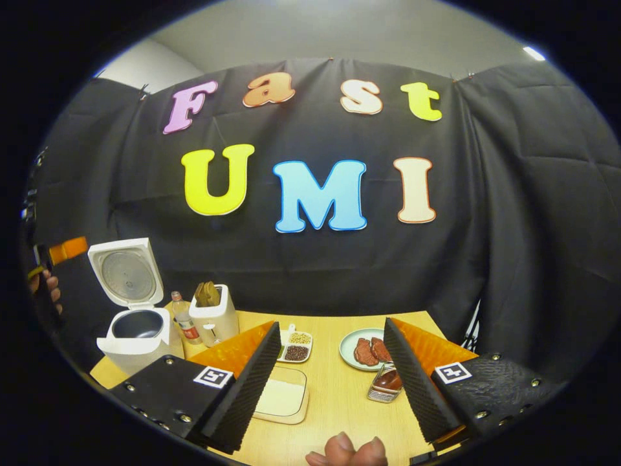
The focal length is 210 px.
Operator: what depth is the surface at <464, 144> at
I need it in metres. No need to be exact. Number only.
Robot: 0.71
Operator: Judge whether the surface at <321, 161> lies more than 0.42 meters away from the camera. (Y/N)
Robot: Y
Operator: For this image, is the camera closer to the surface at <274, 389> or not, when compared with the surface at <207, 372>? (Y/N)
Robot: N
